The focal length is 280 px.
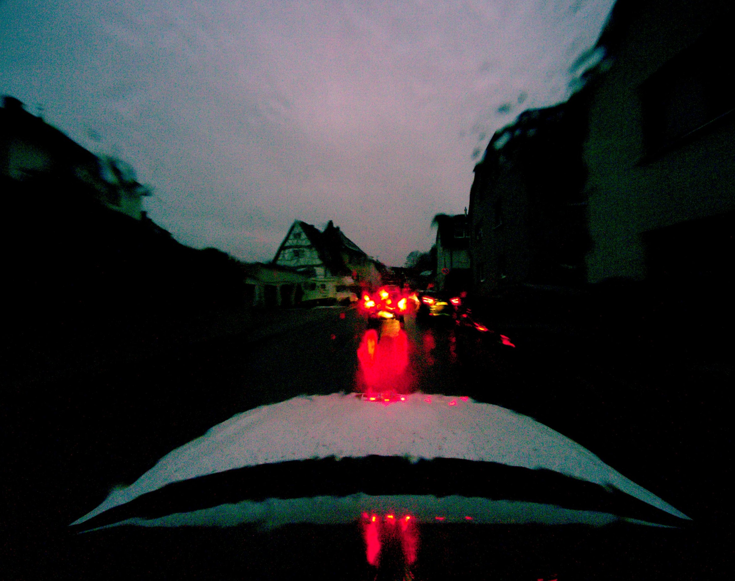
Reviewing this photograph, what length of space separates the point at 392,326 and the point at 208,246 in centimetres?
735

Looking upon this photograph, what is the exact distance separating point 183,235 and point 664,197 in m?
11.1

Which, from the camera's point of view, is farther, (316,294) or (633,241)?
(316,294)

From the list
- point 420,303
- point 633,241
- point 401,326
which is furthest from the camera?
point 420,303

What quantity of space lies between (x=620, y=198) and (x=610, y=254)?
1125mm

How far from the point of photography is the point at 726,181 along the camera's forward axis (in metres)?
3.93

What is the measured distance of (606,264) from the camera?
6.10m

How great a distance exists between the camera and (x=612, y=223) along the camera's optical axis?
5.88 m

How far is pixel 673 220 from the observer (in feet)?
15.3

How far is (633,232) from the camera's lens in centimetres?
539

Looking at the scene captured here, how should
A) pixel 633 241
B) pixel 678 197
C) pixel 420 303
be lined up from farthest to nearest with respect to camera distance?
1. pixel 420 303
2. pixel 633 241
3. pixel 678 197

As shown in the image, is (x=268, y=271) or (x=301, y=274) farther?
(x=301, y=274)

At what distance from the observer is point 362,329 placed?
37.7 ft

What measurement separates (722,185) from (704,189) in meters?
0.24

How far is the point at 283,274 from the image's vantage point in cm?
2743

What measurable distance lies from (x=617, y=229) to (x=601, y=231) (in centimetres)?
46

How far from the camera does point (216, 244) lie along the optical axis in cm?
874

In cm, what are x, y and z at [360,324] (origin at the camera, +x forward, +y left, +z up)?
(1188, 52, -151)

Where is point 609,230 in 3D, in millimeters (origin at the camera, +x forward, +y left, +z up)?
(5955, -5131, 1242)

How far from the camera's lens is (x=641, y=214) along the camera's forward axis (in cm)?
521

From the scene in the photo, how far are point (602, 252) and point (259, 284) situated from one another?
73.6ft

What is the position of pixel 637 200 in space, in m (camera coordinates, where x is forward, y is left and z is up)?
(5.31, -5.11, 1.68)

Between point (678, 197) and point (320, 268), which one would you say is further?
point (320, 268)
